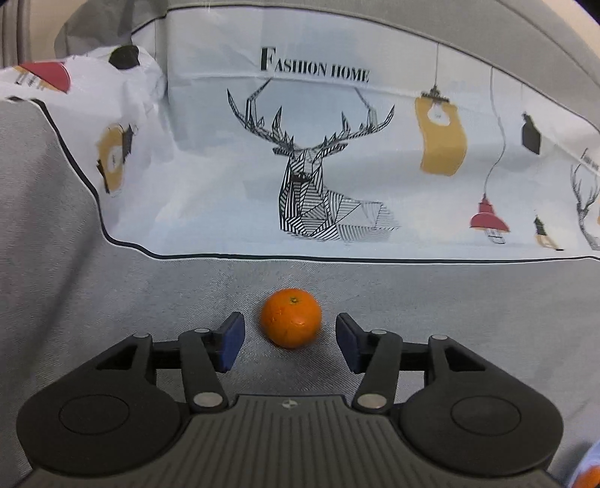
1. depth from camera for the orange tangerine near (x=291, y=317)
approx. 0.165 m
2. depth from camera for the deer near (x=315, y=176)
approx. 0.271 m
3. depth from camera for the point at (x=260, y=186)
approx. 0.274 m
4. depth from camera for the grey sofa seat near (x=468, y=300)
approx. 0.216 m
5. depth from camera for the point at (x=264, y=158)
approx. 0.283 m
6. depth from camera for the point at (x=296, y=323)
approx. 0.165 m
